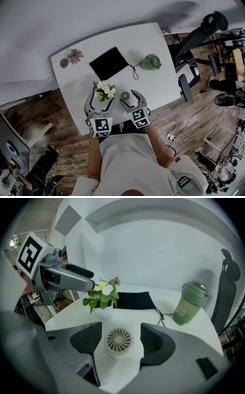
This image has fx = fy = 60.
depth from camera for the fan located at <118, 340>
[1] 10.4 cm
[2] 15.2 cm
1
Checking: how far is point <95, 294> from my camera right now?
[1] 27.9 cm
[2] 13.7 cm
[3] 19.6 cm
2
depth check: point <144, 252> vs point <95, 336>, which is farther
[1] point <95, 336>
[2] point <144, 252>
2
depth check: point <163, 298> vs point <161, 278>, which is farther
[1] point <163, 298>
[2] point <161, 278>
2
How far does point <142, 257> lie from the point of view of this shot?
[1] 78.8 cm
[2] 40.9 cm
2
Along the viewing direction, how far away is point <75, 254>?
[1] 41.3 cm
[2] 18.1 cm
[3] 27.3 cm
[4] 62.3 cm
1
